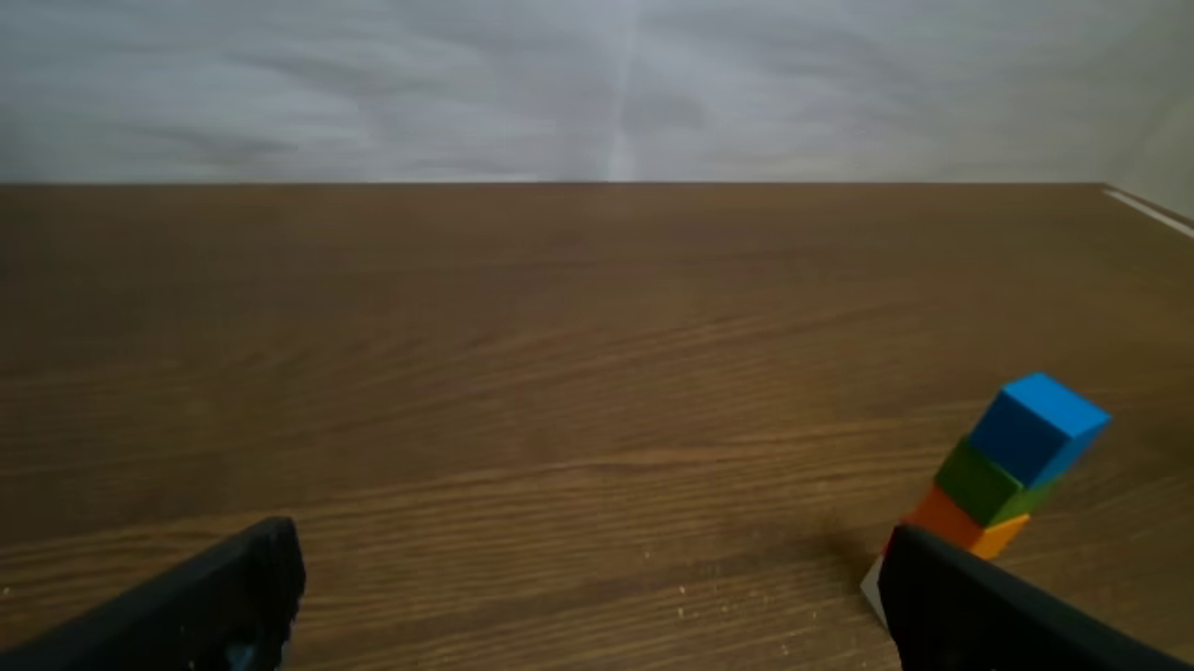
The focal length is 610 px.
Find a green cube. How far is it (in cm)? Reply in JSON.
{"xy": [980, 485], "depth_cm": 23.5}
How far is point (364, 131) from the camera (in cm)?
56.4
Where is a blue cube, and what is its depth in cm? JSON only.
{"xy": [1038, 427], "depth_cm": 21.1}
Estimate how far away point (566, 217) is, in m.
0.58
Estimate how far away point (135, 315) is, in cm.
39.0
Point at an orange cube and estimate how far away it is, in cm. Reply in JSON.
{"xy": [939, 515], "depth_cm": 25.5}
